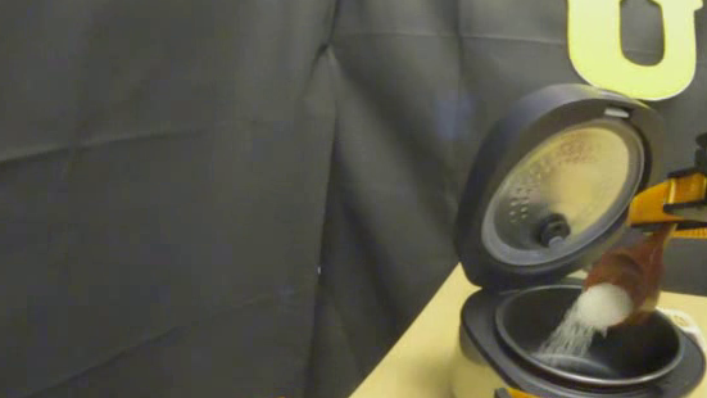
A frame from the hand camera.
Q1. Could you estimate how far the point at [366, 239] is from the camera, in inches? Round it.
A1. I'd estimate 40 inches.

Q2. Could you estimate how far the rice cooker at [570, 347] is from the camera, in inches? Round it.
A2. I'd estimate 18 inches.

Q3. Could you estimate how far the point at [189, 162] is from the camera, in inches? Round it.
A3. I'd estimate 28 inches.

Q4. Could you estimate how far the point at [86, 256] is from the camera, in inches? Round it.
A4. I'd estimate 23 inches.

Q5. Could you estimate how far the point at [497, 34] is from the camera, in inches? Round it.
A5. I'd estimate 32 inches.

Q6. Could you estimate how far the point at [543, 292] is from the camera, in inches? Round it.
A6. I'd estimate 18 inches.

